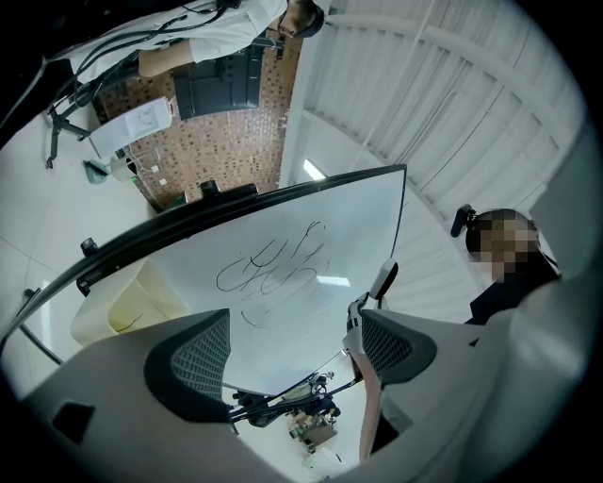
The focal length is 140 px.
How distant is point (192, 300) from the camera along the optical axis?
0.630ft

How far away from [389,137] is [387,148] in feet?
0.444

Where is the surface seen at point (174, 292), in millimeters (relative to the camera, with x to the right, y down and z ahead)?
(-194, 86, 171)

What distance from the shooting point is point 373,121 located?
1.308 meters

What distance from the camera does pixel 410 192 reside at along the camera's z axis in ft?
4.041

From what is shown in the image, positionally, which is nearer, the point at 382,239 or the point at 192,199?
the point at 382,239

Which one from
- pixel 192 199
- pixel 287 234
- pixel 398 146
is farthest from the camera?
pixel 192 199

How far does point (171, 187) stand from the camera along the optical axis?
1.689m

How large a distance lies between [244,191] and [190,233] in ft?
0.301

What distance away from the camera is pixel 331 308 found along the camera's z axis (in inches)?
17.96

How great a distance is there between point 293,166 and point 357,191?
2.910 meters

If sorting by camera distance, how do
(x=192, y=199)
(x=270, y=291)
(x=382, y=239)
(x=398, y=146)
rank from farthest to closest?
(x=192, y=199)
(x=398, y=146)
(x=382, y=239)
(x=270, y=291)

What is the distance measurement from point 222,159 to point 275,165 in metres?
1.047

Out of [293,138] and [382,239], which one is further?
[293,138]

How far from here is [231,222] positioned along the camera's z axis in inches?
7.51

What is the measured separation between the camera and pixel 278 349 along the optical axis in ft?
1.244

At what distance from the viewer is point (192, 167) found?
1697mm

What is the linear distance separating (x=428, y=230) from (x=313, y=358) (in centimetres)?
174.9

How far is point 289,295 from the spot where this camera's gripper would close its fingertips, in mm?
221

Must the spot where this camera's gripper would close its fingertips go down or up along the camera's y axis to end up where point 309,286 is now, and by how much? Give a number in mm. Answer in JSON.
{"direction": "down", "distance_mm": 67}

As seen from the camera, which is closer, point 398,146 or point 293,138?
point 398,146

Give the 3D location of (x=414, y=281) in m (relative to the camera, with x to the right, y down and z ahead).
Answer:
(1.670, 0.638, 1.684)

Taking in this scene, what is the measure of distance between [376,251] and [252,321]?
47.5 centimetres

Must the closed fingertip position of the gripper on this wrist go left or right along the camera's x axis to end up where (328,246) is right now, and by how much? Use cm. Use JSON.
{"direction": "right", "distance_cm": 6.1}

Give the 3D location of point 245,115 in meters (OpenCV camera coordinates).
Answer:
(-0.750, -1.712, 1.553)

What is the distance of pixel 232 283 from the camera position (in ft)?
0.736

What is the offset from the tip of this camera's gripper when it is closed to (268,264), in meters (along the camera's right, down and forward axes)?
(-0.064, -0.005, 0.141)
